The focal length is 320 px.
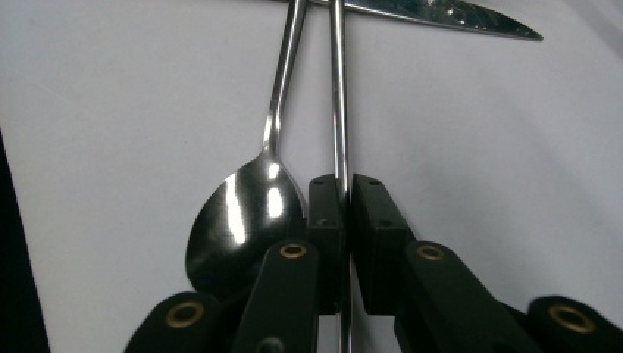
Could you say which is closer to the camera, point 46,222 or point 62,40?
point 46,222

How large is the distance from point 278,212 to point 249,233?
10 millimetres

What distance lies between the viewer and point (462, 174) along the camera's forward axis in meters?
0.112

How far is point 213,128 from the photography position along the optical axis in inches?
4.82

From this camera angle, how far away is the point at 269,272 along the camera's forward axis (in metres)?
0.063

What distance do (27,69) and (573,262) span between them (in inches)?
8.69

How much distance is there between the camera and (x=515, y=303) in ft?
0.322

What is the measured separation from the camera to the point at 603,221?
104mm

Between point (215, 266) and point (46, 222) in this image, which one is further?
point (46, 222)

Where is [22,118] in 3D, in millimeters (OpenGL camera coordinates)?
(-117, 24, -129)

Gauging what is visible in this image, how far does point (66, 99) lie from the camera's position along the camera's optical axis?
13.0 centimetres

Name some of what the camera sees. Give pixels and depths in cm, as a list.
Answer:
- spoon (246, 214): 9.4 cm
- thin metal rod (337, 94): 12.4 cm

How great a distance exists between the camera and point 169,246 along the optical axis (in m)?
0.110

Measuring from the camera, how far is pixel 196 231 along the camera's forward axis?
0.360 ft

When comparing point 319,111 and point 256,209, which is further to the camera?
point 319,111

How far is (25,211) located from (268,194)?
9.5 cm

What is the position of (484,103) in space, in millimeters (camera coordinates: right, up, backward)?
(66, 28, -120)

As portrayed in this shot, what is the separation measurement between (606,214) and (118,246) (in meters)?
0.166
